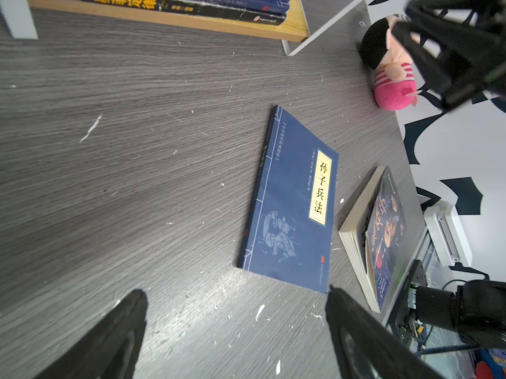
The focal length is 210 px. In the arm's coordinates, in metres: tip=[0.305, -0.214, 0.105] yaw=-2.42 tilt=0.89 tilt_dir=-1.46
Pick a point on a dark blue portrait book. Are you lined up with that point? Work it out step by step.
Dark blue portrait book: at (385, 236)
Going straight down, the gripper lands at: (165, 273)
Gap right in the image ≈ 0.383 m
Gap up in the image ≈ 0.022 m
Image right, in the arm's axes = (cos(yaw), sin(yaw)) = (cos(-2.42), sin(-2.42)) = (-0.751, -0.661)
Image up, in the arm's axes = (-sin(yaw), cos(yaw)) = (0.661, -0.751)
Move = gap right × image right + gap up × image up = 0.383 × (-0.751, -0.661) + 0.022 × (0.661, -0.751) = (-0.273, -0.270) m
Target = tip + move = (0.305, -0.214) + (-0.273, -0.270) = (0.032, -0.484) m
Distance to move = √((-0.273)² + (-0.270)²) = 0.384 m
Lined up (within 0.02 m)? 0.384 ≥ 0.02, so no
